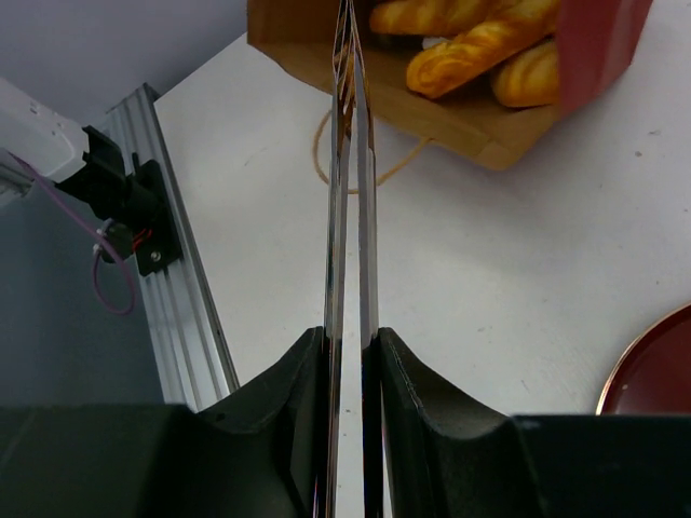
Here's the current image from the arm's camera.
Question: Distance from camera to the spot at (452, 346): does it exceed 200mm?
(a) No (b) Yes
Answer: b

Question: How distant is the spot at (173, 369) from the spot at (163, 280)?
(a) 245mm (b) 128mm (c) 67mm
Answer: b

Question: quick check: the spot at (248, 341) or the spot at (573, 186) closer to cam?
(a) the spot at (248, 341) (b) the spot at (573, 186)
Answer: b

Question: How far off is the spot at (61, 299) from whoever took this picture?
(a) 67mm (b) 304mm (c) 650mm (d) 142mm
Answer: c

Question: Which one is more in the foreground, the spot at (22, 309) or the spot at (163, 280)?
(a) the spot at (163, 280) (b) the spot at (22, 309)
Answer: a

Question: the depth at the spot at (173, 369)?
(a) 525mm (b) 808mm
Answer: a

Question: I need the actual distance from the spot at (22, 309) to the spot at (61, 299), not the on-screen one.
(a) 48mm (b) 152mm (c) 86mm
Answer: c

